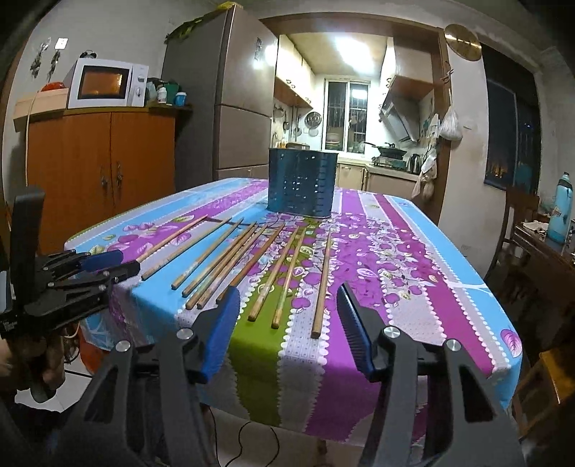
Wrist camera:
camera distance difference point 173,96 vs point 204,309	68 centimeters
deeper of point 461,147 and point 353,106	Point 353,106
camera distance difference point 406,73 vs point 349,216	78 centimeters
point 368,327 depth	8 centimeters
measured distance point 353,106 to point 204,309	399 centimeters
